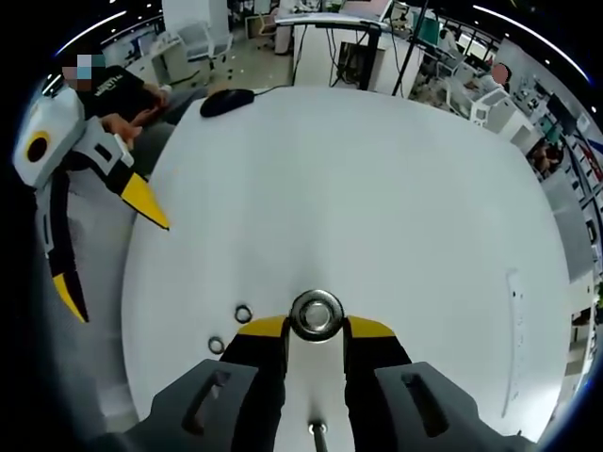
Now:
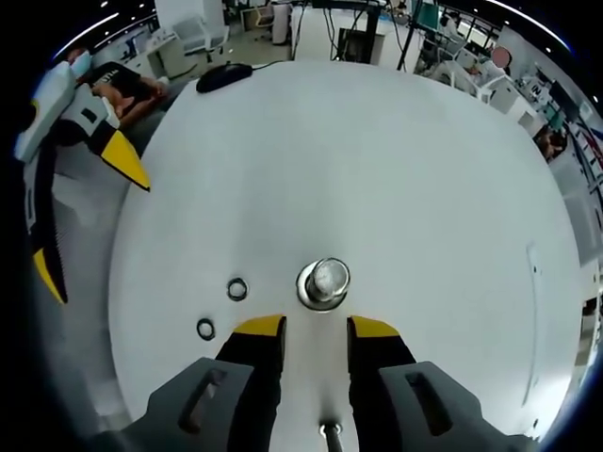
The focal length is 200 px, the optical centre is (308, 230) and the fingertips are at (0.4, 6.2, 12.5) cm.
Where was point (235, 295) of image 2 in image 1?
[242, 319]
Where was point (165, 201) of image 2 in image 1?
[176, 229]
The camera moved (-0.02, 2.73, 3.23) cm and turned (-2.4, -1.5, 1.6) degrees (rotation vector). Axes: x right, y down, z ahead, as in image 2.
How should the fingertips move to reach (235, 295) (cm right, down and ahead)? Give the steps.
Match in image 1: (242, 319)
Lens distortion: too large to triangulate
Estimated depth ≈ 14.5 cm
Right of the camera ≈ -5.8 cm
Down from the camera ≈ 5.2 cm
Offset = (right, down, depth) − fingertips = (-5.8, 5.2, 14.5) − (0.4, 6.2, 12.5) = (-6.2, -1.0, 2.0) cm
If I closed now, would that point be between the fingertips? no
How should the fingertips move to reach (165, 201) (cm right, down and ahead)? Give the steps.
Match in image 1: (176, 229)
Lens distortion: too large to triangulate
Estimated depth ≈ 17.7 cm
Right of the camera ≈ -15.8 cm
Down from the camera ≈ -3.2 cm
Offset = (right, down, depth) − fingertips = (-15.8, -3.2, 17.7) − (0.4, 6.2, 12.5) = (-16.2, -9.4, 5.2) cm
If I closed now, would that point be between the fingertips? no
